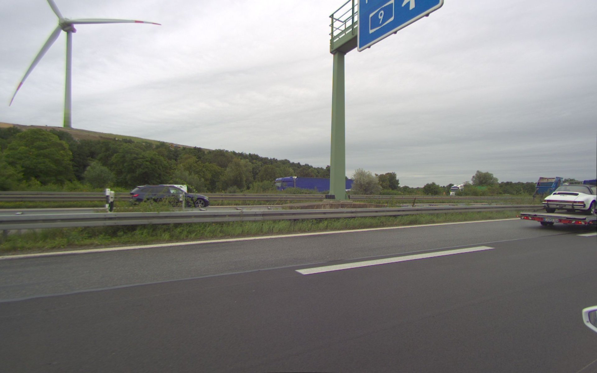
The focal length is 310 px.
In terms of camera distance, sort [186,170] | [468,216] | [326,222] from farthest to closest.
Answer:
[186,170], [468,216], [326,222]

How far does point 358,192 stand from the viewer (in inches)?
1279

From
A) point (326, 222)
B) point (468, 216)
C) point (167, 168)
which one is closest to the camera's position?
point (326, 222)

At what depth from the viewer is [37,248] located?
21.3 feet

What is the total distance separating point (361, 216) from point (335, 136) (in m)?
3.27

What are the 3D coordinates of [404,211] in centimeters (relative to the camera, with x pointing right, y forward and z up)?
(465, 1370, -100)

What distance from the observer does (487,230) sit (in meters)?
10.7

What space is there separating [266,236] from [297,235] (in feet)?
2.97

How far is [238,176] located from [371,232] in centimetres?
6356

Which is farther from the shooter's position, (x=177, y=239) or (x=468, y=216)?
(x=468, y=216)

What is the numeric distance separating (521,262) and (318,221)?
600 centimetres

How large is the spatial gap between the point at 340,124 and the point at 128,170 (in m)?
58.6

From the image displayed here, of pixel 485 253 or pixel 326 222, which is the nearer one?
pixel 485 253

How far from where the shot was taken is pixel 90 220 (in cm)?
733

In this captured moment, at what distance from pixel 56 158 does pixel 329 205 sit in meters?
57.0

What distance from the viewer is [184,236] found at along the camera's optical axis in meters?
8.28

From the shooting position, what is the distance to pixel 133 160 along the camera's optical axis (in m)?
55.7

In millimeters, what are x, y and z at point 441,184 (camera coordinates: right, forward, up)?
(24973, 54489, 789)

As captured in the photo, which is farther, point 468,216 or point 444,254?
point 468,216

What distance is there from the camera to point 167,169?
77.0 m

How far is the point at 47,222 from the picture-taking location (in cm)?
689

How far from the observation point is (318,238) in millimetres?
8395

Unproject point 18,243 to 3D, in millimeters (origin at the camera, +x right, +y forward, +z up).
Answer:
(-6007, 6507, -1125)
